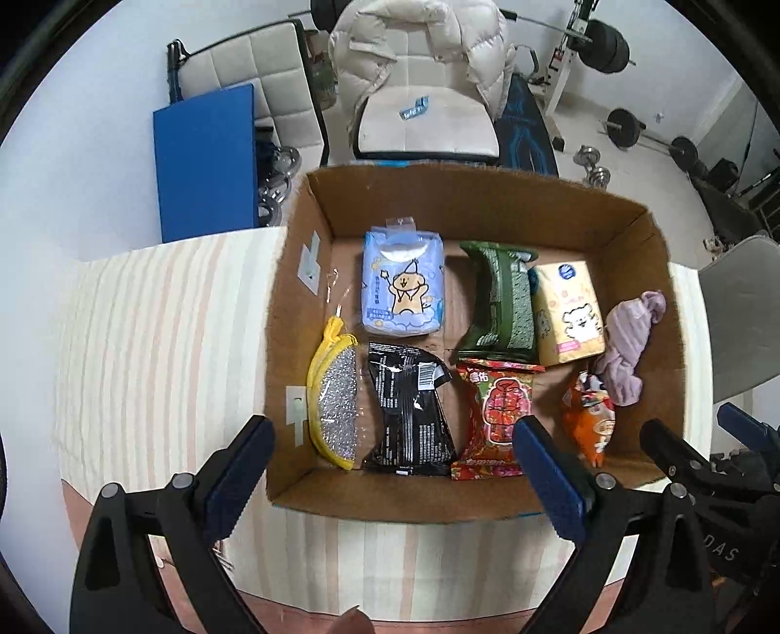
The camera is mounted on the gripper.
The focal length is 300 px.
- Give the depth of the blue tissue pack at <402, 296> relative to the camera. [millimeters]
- Around 257 mm
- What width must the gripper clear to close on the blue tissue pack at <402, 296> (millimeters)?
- Around 72 mm
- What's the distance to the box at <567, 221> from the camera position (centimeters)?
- Around 25.0 cm
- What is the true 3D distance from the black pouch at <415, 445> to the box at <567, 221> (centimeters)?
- Around 25.9 cm
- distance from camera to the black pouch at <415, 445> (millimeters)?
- Around 236 mm
